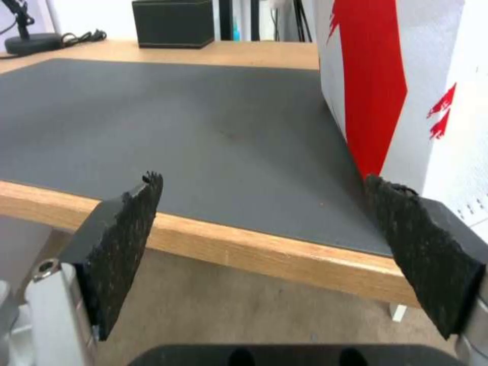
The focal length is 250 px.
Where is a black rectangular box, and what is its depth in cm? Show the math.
Location: (173, 22)
Edge pixels: (135, 24), (213, 24)
Size in pixels = 213 - 135 = 78 px
Actual size: about 22.7 cm
Depth = focal length * actual size / size in pixels = 250 * 22.7 / 78 = 72.8 cm
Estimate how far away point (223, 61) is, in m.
0.590
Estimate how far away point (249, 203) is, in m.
0.227
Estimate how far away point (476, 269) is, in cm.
7.2
